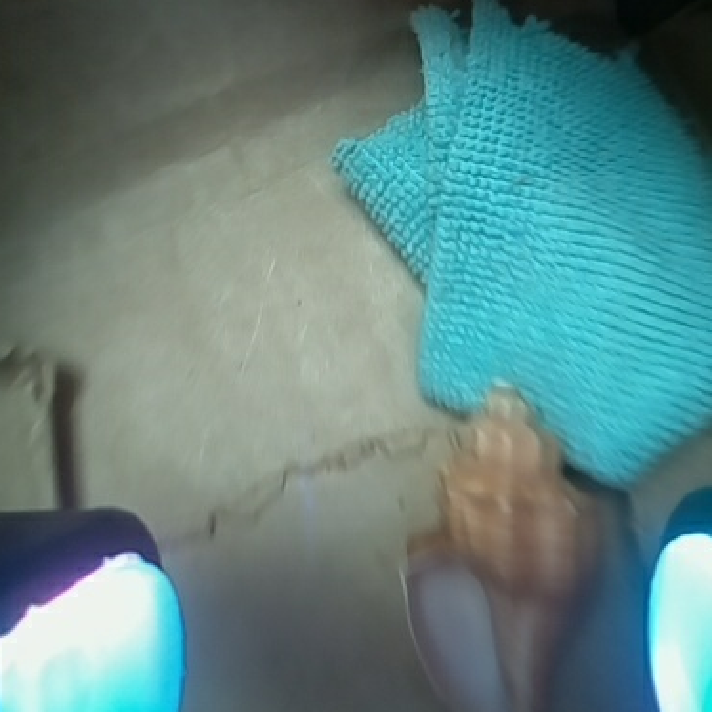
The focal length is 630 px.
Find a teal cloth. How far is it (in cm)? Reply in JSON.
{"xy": [606, 283], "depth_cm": 10.4}
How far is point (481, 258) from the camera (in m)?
0.108
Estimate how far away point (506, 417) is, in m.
0.104
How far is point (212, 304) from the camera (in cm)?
12.9
